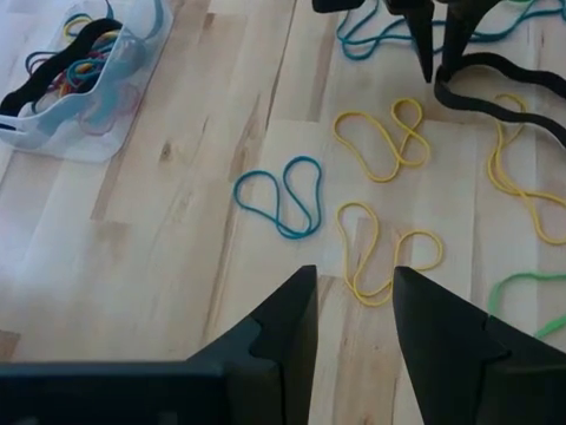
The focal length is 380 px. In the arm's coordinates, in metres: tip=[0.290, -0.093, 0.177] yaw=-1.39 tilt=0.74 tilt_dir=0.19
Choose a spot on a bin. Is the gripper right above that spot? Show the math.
Bin: at (65, 82)
Spot straight below the gripper: (339, 336)
Offset right in the picture ≈ -0.241 m
Offset up in the picture ≈ 0.217 m
Picture right, in the arm's axes = (cos(yaw), sin(yaw)) = (cos(-1.39), sin(-1.39)) = (0.180, -0.984)
Picture up, in the arm's axes = (-sin(yaw), cos(yaw)) = (0.984, 0.180)
Move = offset right * picture right + offset up * picture up = -0.241 * (0.180, -0.984) + 0.217 * (0.984, 0.180) = (0.170, 0.276) m
New position = tip + move = (0.290, -0.093) + (0.170, 0.276) = (0.460, 0.183) m
Length of the move = sqrt(0.170^2 + 0.276^2) = 0.324 m
Lined up (within 0.02 m)? 0.324 >= 0.02, so no
